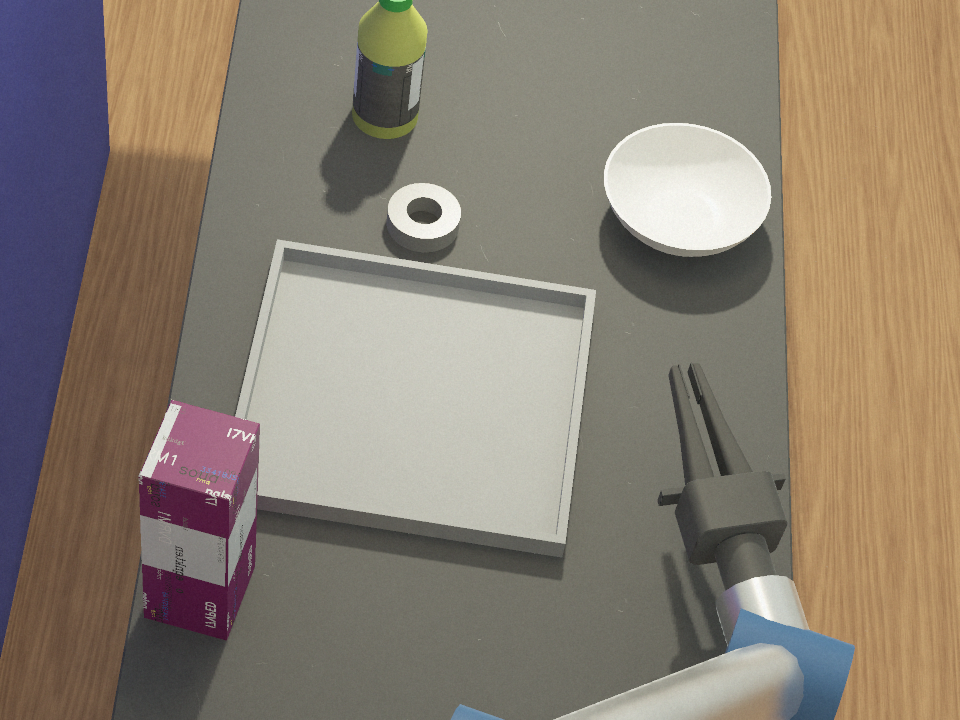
[request] How far into the scene is pixel [399, 356], counting from the camera, in meters? Roughly is fine.
[reply] That's 2.0 m.
[request] How much distance lies between pixel [370, 130] and the bowl @ [686, 189], point to point, in meters? Roughly is fine.
[reply] Best guess: 0.3 m.
[request] Which is closer to the camera if you compare the tray @ [418, 397] and the box @ [199, 518]?
[reply] It's the box.
[request] depth of pixel [462, 169]
Measure in meters. Roughly is fine.
[reply] It's 2.1 m away.
